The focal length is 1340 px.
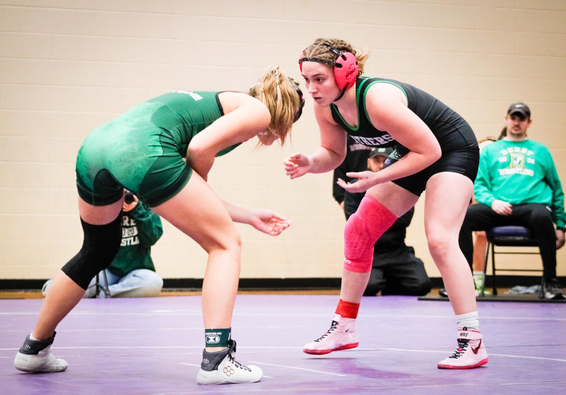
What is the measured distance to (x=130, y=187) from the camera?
4250 millimetres

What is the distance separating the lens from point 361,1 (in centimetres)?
1461

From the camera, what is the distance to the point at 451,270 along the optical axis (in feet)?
16.8

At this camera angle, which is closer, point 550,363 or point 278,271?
point 550,363

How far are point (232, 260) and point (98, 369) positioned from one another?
30.6 inches

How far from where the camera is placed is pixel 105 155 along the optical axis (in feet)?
14.2

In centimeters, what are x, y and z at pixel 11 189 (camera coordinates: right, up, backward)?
(-269, 8, -1320)

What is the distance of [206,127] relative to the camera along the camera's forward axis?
177 inches

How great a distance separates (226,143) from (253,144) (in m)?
9.05

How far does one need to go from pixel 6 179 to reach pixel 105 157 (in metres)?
9.12

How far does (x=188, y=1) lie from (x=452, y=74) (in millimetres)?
3161

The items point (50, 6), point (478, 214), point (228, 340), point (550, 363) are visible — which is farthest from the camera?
point (50, 6)

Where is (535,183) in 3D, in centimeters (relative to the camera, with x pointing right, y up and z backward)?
(213, 12, -1125)

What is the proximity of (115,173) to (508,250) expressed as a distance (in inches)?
438

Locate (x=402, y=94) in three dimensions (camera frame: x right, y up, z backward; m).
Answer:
(0.47, 0.41, -5.26)

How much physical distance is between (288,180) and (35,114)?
9.29 ft

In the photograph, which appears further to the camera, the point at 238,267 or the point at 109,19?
the point at 109,19

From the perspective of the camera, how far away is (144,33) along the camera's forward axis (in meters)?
13.7

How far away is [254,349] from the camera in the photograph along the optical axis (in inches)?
230

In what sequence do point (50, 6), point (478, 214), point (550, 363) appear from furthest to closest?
point (50, 6), point (478, 214), point (550, 363)

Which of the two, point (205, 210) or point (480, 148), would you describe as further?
point (480, 148)

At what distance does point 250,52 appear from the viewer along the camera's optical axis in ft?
46.3

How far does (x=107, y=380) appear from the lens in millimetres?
4332
